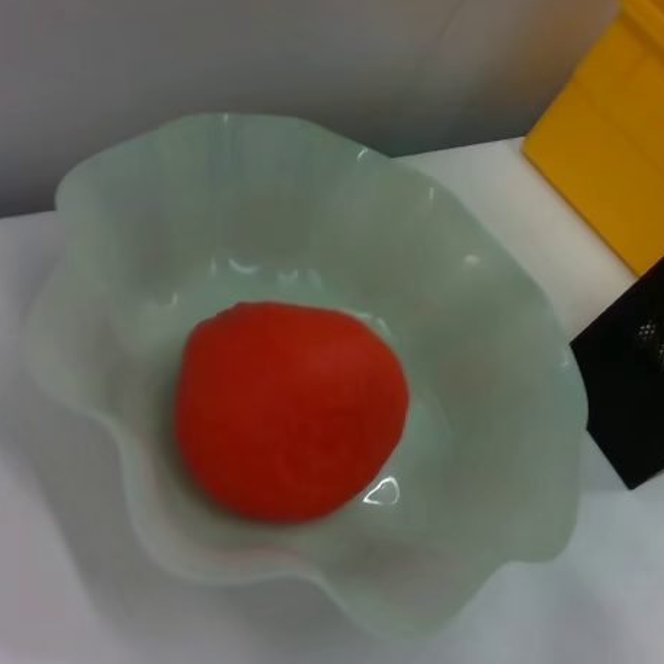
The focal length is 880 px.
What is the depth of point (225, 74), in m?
0.406
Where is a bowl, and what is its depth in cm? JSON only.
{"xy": [209, 212], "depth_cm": 36.7}
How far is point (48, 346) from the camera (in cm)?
27.7
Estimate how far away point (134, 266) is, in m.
0.338
